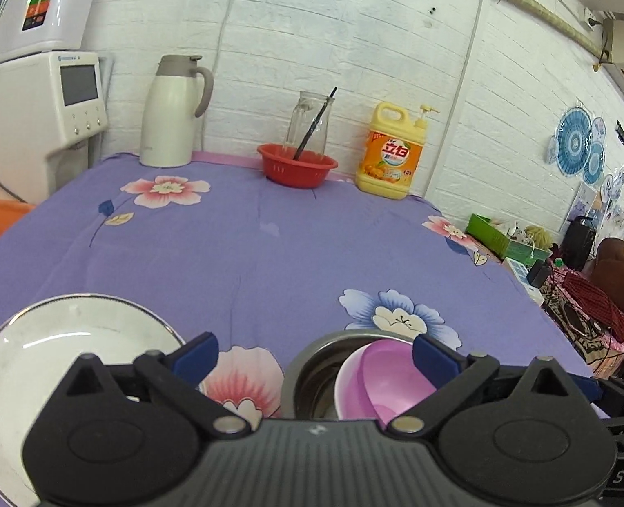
<question>Any idea how far the steel bowl at (x=311, y=370) is from the pink bowl at (x=375, y=383)?</question>
<answer>Approximately 47 mm.</answer>
<question>Tell me whether the pink bowl at (x=375, y=383) is closer to the camera than the purple flowered tablecloth at (x=270, y=252).</question>
<answer>Yes.</answer>
<question>How far from the camera would you say the steel bowl at (x=311, y=370) is?</question>
<answer>Approximately 194 mm.</answer>
<question>Identify the one closer to the camera: the white plate at (x=66, y=338) or the surface at (x=220, y=306).</question>
<answer>The white plate at (x=66, y=338).</answer>
<question>Give the 3D distance separating the purple flowered tablecloth at (x=270, y=252) and the white plate at (x=66, y=338).</question>
<answer>Approximately 263 mm.</answer>
<question>I'd like the distance from the camera to the surface at (x=577, y=314).</question>
<answer>Approximately 619 mm.</answer>
<question>Which sits closer to the camera, the surface at (x=483, y=230) or the surface at (x=71, y=308), in this frame?</question>
<answer>The surface at (x=71, y=308).</answer>
<question>Please tell me the depth of the surface at (x=419, y=67) as seen from the camera.</question>
<answer>Approximately 684 mm.</answer>
